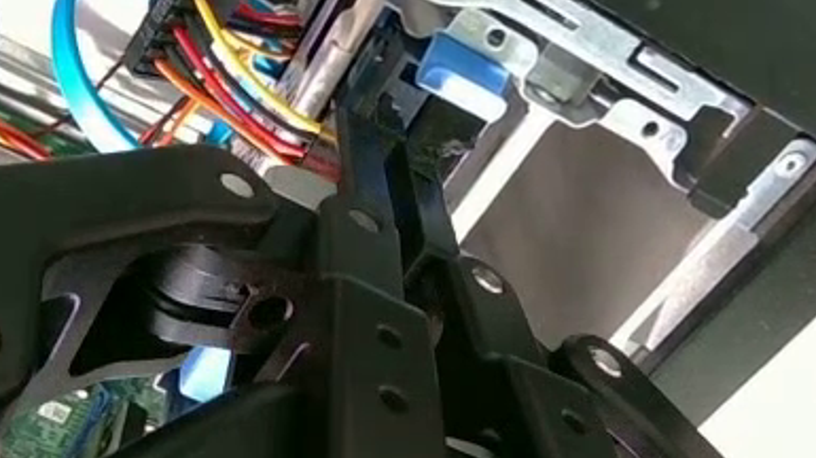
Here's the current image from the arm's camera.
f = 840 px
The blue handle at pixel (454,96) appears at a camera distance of 15.3 cm.
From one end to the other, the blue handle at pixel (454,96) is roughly 1.7 cm.
